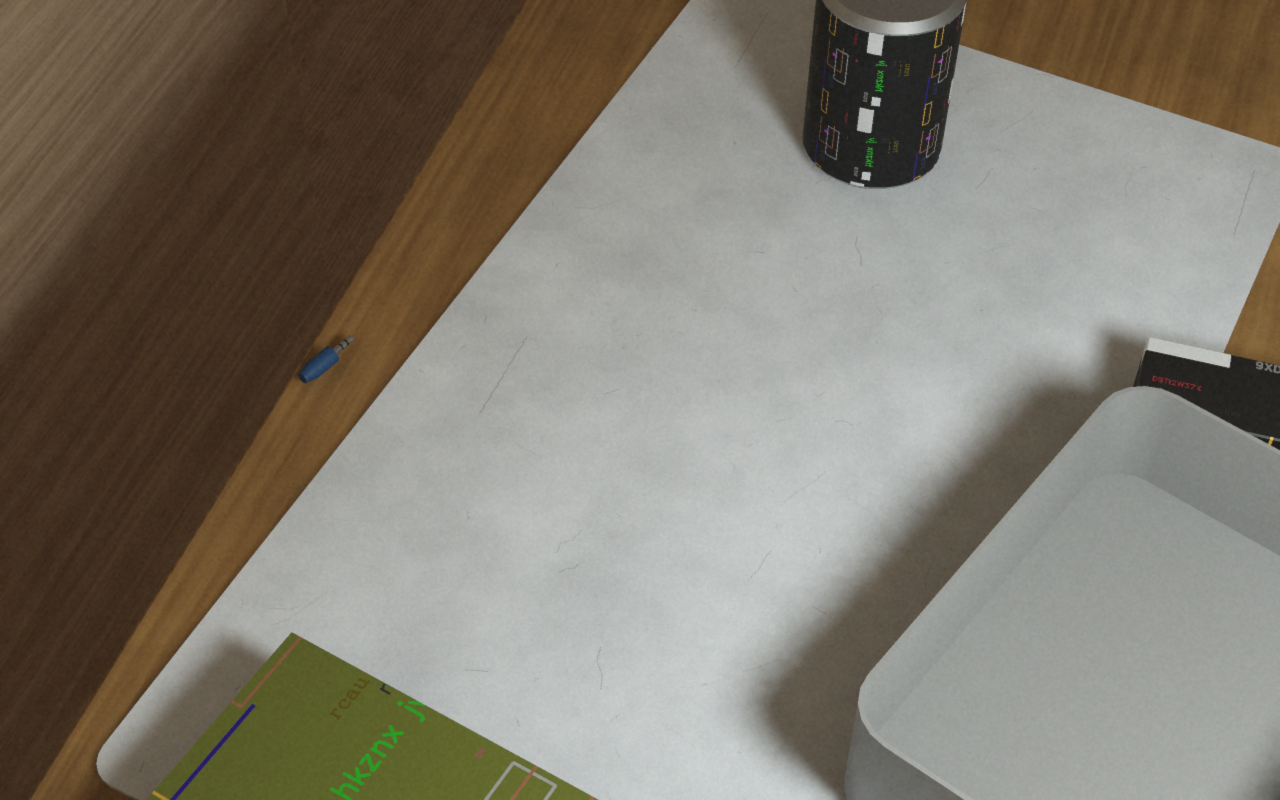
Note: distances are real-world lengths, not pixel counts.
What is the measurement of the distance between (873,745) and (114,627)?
0.925 meters

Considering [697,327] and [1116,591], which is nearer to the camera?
[1116,591]

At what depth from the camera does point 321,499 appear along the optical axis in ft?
3.034

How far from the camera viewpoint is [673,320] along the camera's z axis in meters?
1.000

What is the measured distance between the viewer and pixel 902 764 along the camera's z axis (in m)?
0.772

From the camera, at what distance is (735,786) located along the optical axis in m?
0.831

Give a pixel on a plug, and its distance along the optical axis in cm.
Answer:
[323, 361], 97.1 cm

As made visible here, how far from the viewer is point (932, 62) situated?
3.284 feet

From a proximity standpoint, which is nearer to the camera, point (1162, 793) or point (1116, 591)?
point (1162, 793)

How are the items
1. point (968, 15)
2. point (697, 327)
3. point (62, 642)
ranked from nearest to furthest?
point (697, 327)
point (968, 15)
point (62, 642)

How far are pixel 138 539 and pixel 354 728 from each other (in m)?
0.795

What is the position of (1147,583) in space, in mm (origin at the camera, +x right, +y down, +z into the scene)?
(224, 81, 897)

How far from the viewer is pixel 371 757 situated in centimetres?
80.3

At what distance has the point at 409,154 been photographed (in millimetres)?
2241

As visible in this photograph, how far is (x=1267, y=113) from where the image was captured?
43.71 inches

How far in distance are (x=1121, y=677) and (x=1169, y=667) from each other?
0.022 metres

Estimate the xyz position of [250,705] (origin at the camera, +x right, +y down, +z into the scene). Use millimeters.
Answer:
(-157, 123, 818)

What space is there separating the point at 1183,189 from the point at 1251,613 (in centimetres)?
27.3
